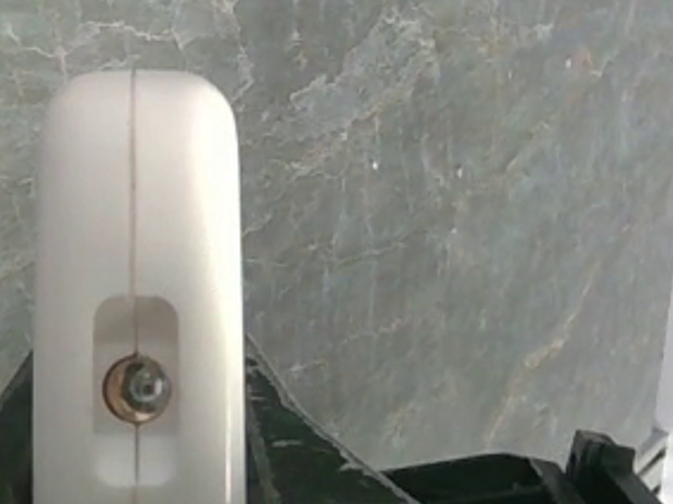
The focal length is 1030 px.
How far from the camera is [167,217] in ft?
0.261

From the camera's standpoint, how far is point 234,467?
0.083 metres

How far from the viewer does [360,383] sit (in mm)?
383

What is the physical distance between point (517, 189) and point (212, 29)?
0.798 feet

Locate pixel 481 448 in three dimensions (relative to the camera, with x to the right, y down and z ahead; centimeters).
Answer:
(6.5, 9.1, 50.1)

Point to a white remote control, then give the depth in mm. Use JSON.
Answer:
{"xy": [141, 243], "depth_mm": 79}

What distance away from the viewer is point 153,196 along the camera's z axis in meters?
0.080

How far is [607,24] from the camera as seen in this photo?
0.560m

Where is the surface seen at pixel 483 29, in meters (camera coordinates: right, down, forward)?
(0.057, -0.089, 0.425)

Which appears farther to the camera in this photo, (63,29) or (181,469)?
(63,29)

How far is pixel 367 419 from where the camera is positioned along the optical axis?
39.3 centimetres

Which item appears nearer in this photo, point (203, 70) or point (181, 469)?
point (181, 469)

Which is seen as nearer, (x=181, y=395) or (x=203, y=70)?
(x=181, y=395)

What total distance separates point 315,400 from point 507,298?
16.7cm

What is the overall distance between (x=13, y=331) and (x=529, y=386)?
36.2 centimetres

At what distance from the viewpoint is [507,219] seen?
1.578ft

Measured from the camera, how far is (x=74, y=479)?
0.081m

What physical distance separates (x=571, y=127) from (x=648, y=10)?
12.6cm
